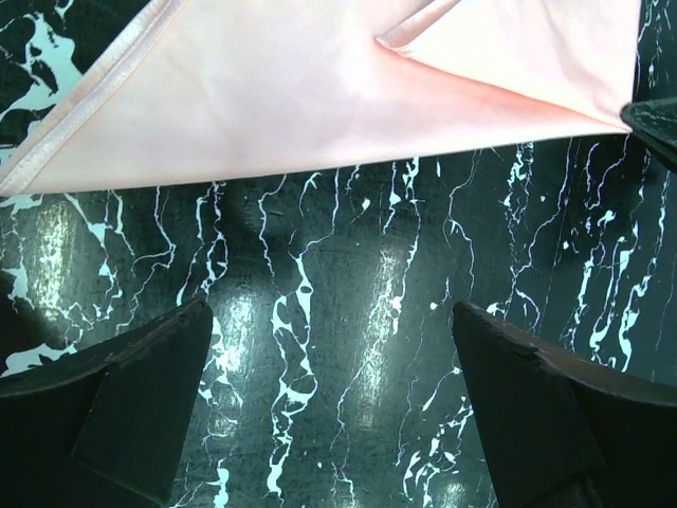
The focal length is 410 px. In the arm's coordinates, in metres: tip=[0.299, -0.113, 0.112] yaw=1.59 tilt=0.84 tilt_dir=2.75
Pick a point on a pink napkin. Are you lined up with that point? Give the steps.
Pink napkin: pixel (209, 89)
Going straight down, the gripper lands at: (264, 271)
Gap right in the picture ≈ -0.030 m
Gap up in the picture ≈ 0.098 m
Picture right, in the arm's axes = (cos(yaw), sin(yaw)) = (cos(1.59), sin(1.59)) = (-0.019, 1.000)
Picture up, in the arm's axes = (-sin(yaw), cos(yaw)) = (-1.000, -0.019)
Move = gap right × picture right + gap up × picture up = -0.030 × (-0.019, 1.000) + 0.098 × (-1.000, -0.019) = (-0.097, -0.032) m
Target = tip + move = (0.299, -0.113) + (-0.097, -0.032) = (0.202, -0.145) m
Length of the move = √((-0.097)² + (-0.032)²) = 0.102 m
Lined up (within 0.02 m)? 0.102 ≥ 0.02, so no
